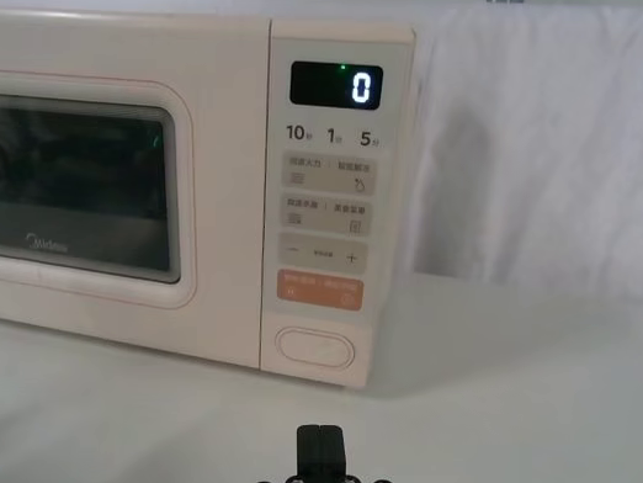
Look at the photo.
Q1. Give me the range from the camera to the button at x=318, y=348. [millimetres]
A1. 350

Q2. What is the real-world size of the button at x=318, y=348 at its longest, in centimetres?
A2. 5.8

